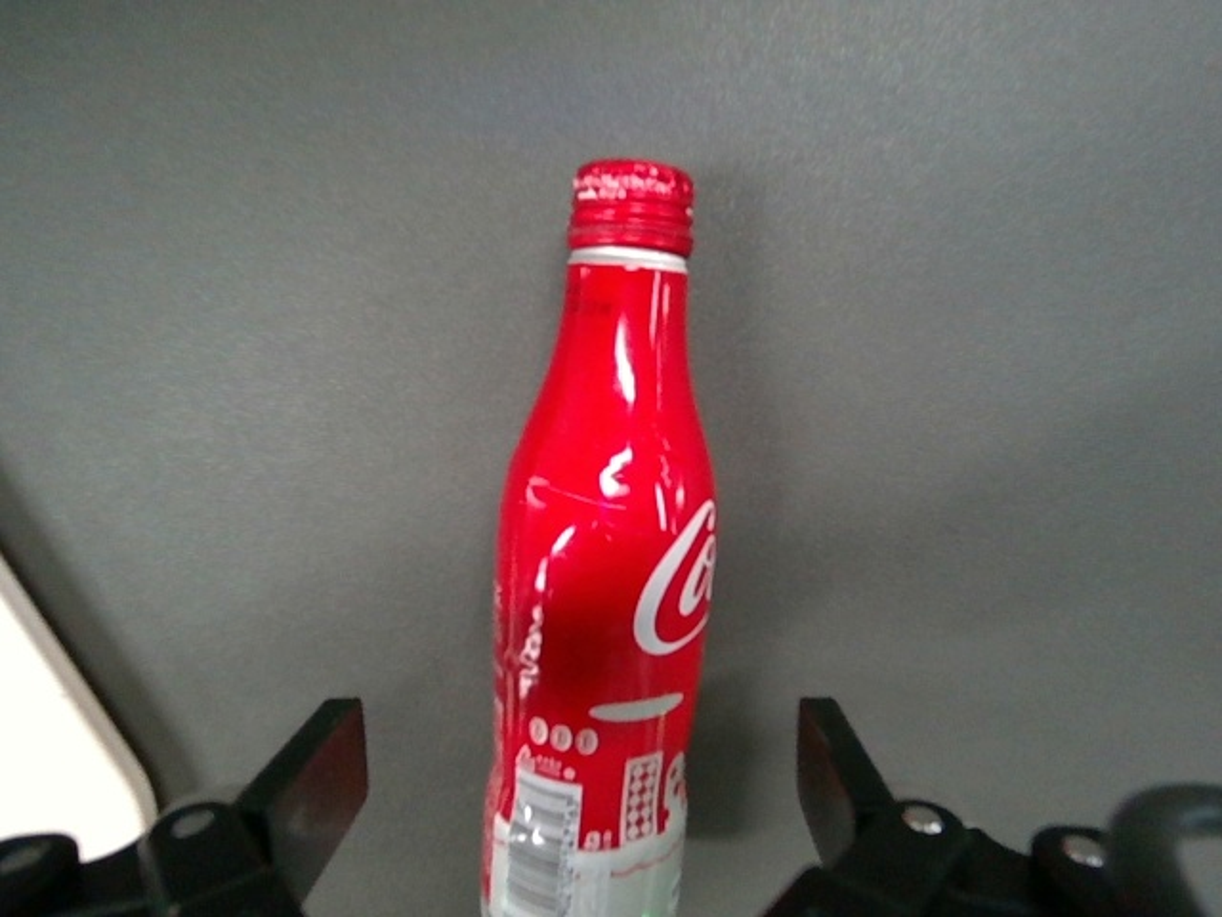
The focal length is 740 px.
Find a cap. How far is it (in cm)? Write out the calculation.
Position in the image: (631, 201)
Opposite edges: (573, 201), (691, 209)
Apparent size = √((691 - 573)² + (209 - 201)²) = 118 px
Physical size ≈ 2.6 cm
Depth = focal length · physical size / apparent size = 740 · 2.6 / 118 = 16.3 cm
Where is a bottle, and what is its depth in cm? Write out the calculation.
Position in the image: (608, 514)
Opposite edges: (499, 534), (714, 549)
Apparent size = √((714 - 499)² + (549 - 534)²) = 216 px
Physical size ≈ 4.8 cm
Depth = focal length · physical size / apparent size = 740 · 4.8 / 216 = 16.4 cm
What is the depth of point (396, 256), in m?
0.20
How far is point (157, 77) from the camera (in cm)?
19.4
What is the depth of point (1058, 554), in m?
0.20
